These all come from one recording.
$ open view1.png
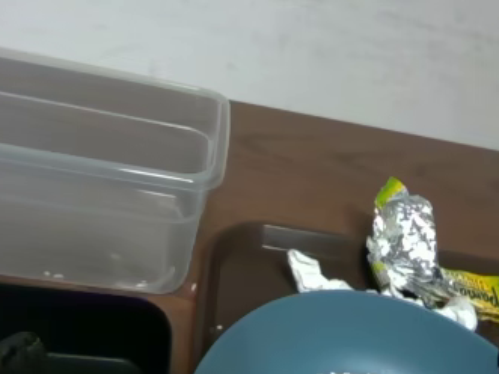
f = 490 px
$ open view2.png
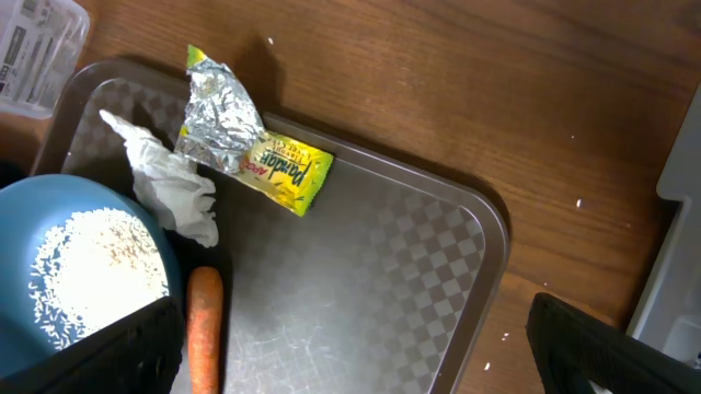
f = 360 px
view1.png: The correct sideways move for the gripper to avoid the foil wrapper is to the left.
